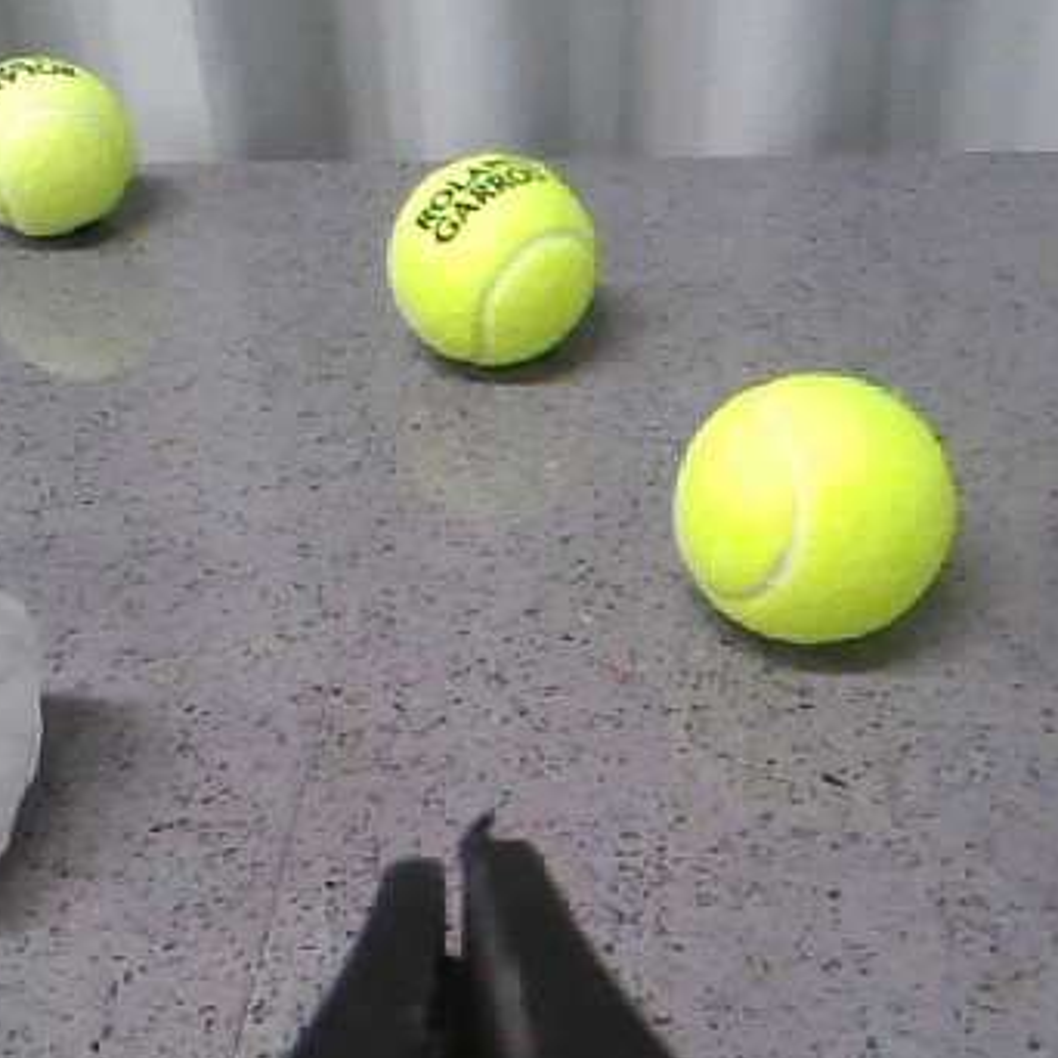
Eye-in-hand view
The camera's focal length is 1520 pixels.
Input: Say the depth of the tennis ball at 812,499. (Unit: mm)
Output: about 349 millimetres
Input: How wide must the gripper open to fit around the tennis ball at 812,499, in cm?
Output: about 6.5 centimetres
